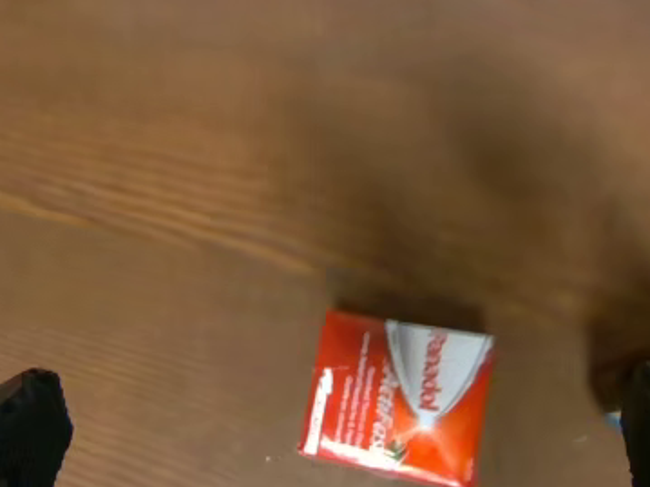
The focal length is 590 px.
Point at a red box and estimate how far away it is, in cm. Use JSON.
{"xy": [395, 411], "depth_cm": 27.8}
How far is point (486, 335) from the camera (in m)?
0.32
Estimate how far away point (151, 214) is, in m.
0.38
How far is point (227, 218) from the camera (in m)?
0.37
